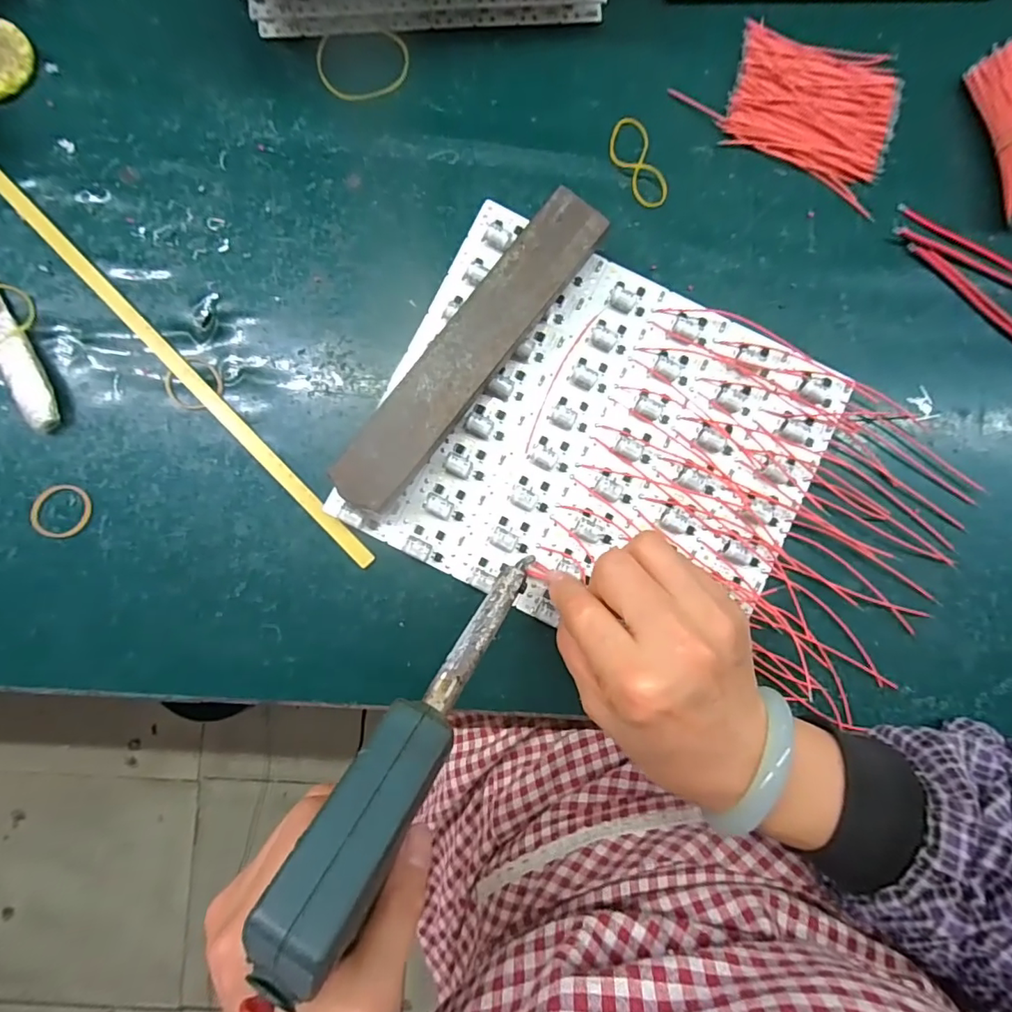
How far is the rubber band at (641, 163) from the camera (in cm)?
31.1
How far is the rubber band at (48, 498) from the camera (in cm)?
29.0
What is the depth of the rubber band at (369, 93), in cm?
30.9
